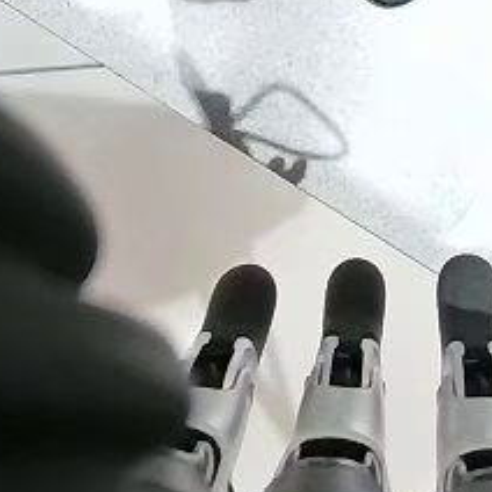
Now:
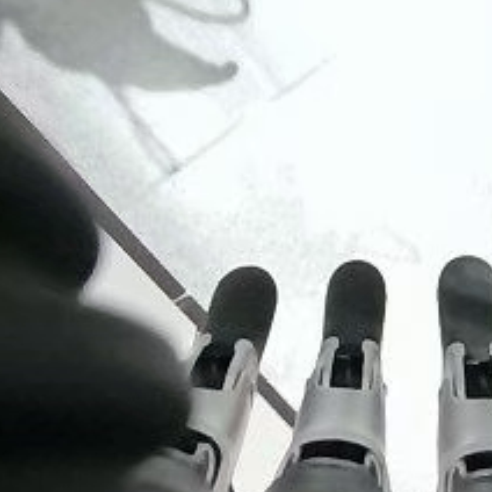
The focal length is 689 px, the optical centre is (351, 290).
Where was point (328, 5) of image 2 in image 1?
out of view
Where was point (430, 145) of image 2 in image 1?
out of view
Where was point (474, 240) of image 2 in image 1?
out of view
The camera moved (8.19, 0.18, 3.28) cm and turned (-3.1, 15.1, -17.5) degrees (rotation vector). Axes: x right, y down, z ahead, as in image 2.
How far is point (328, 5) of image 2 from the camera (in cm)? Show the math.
In image 1: out of view, so can't triangulate
Estimated depth ~ 51.8 cm
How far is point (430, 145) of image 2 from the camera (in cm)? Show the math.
In image 1: out of view, so can't triangulate
Estimated depth ~ 56.4 cm
